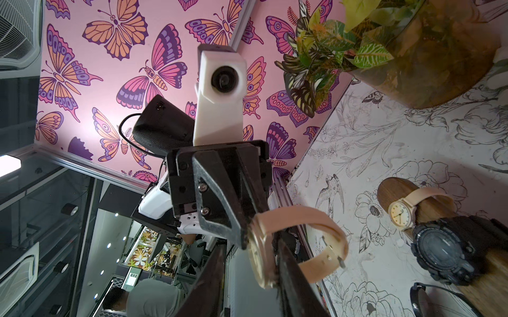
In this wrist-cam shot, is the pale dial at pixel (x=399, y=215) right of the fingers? yes
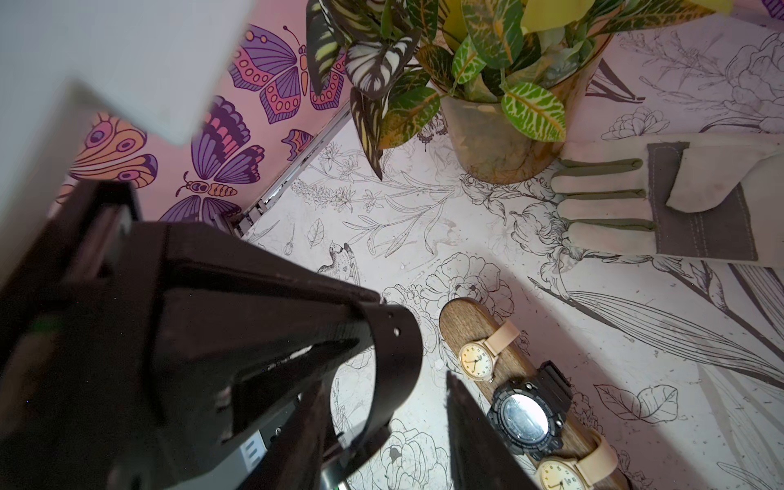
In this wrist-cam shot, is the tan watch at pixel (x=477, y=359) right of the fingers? yes
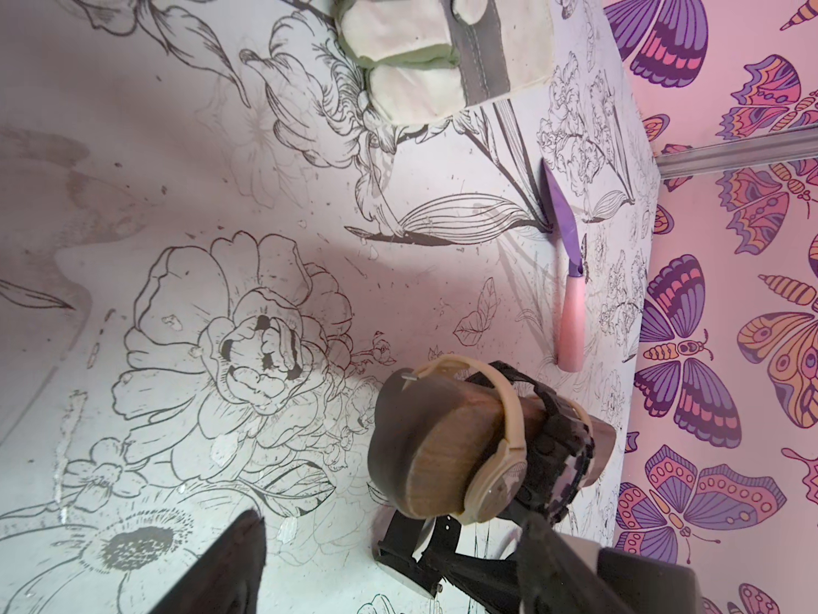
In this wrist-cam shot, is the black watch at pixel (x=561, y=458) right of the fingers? yes
